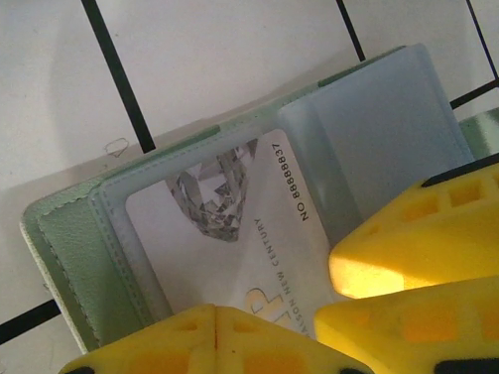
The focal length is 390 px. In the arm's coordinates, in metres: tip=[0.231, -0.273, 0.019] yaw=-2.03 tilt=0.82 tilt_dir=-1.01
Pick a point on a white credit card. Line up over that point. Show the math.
White credit card: at (188, 253)
Spot straight below the gripper: (189, 321)
Offset right in the image ≈ -0.004 m
Offset up in the image ≈ 0.018 m
Image right, in the arm's axes = (cos(yaw), sin(yaw)) = (cos(-2.03), sin(-2.03)) = (-0.443, -0.896)
Image up, in the arm's axes = (-sin(yaw), cos(yaw)) = (0.896, -0.443)
Move = offset right * image right + offset up * image up = -0.004 * (-0.443, -0.896) + 0.018 * (0.896, -0.443) = (0.018, -0.004) m
Target = tip + move = (0.231, -0.273) + (0.018, -0.004) = (0.249, -0.277) m
Distance to move = sqrt(0.018^2 + (-0.004)^2) = 0.018 m
Lined up to begin with (within 0.02 m)? 0.018 < 0.02, so yes
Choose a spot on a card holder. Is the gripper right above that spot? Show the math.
Card holder: at (69, 243)
Spot straight below the gripper: (189, 321)
Offset right in the image ≈ -0.033 m
Offset up in the image ≈ 0.019 m
Image right, in the arm's axes = (cos(yaw), sin(yaw)) = (cos(-2.03), sin(-2.03)) = (-0.443, -0.896)
Image up, in the arm's axes = (-sin(yaw), cos(yaw)) = (0.896, -0.443)
Move = offset right * image right + offset up * image up = -0.033 * (-0.443, -0.896) + 0.019 * (0.896, -0.443) = (0.032, 0.021) m
Target = tip + move = (0.231, -0.273) + (0.032, 0.021) = (0.263, -0.252) m
Distance to move = sqrt(0.032^2 + 0.021^2) = 0.038 m
Lined up (within 0.02 m)? 0.038 >= 0.02, so no
